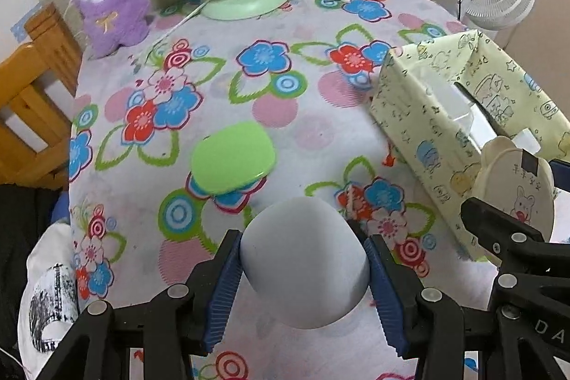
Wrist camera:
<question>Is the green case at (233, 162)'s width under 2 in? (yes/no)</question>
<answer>no</answer>
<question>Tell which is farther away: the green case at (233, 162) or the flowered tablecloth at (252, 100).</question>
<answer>the flowered tablecloth</answer>
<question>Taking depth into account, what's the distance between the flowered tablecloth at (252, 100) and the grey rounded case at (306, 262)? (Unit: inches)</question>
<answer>around 10.8 in</answer>
